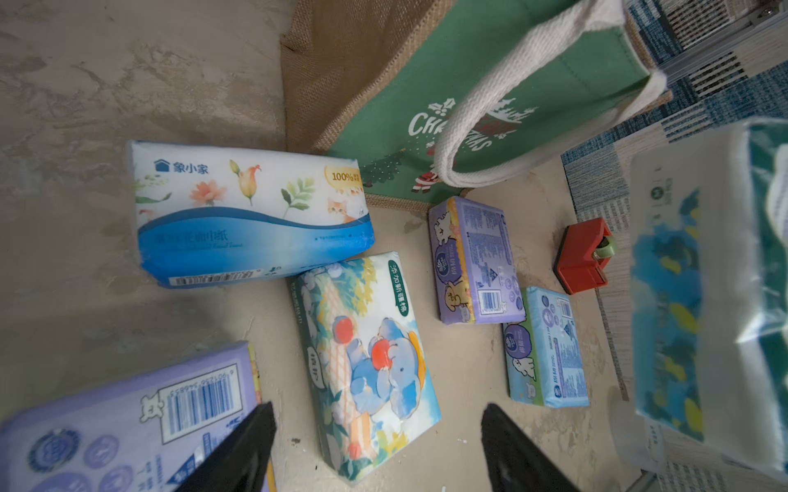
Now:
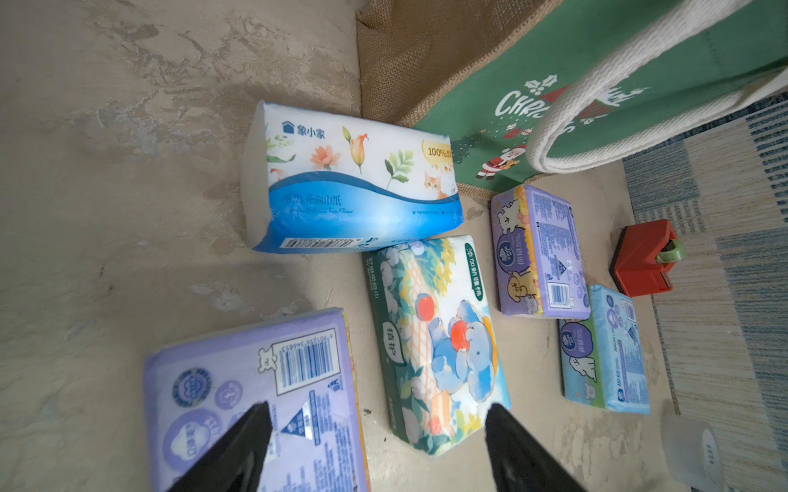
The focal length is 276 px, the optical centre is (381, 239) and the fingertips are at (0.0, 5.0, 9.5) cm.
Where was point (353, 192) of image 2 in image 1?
[242, 225]
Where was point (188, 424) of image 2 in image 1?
[48, 490]
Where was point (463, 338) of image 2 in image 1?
[385, 356]
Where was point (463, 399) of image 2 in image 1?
[385, 418]
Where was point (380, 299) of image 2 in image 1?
[303, 324]
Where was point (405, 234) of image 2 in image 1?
[311, 260]
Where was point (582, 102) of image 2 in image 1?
[465, 126]
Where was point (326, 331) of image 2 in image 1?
[225, 367]
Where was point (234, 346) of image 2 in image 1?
[111, 397]
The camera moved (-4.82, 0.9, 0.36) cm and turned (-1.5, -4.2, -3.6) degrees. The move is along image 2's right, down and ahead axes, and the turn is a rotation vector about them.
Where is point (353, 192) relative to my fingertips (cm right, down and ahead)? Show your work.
Match in image 1: (242, 225)
Lens distortion: small
Without the rotation = (242, 225) rotated by (1.5, 4.2, 3.6) degrees = (268, 211)
Disparity in x = 268 - 353 = -85 px
Pixels from centre = 268 - 381 = -113 px
Depth = (focal length * move right - pixels from centre * move ahead) / disparity = (276 * (-4.82) - (-113) * 0.36) / (-85) = (-1330.32 - (-40.68)) / (-85) = -1289.64 / (-85) = 15.2 cm
Right of the camera ~ -1.5 cm
Down from the camera ~ -2.4 cm
From the fingertips = (right, down, depth) - fingertips = (-1.5, -2.4, 15.2) - (0.0, 5.0, 9.5) = (-1.5, -7.4, 5.7) cm
Would closing now pinch that exact spot? no
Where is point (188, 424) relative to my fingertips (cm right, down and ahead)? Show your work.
Match in image 1: (48, 490)
Lens distortion: small
Without the rotation = (48, 490) rotated by (1.5, 4.2, 3.6) degrees = (87, 440)
Disparity in x = 87 - 188 = -101 px
Pixels from centre = 87 - 381 = -294 px
Depth = (focal length * move right - pixels from centre * move ahead) / disparity = (276 * (-4.82) - (-294) * 0.36) / (-101) = (-1330.32 - (-105.84)) / (-101) = -1224.48 / (-101) = 12.1 cm
Right of the camera ~ -8.4 cm
Down from the camera ~ 7.6 cm
From the fingertips = (right, down, depth) - fingertips = (-8.4, 7.6, 12.1) - (0.0, 5.0, 9.5) = (-8.4, 2.6, 2.6) cm
Would closing now pinch that exact spot? no
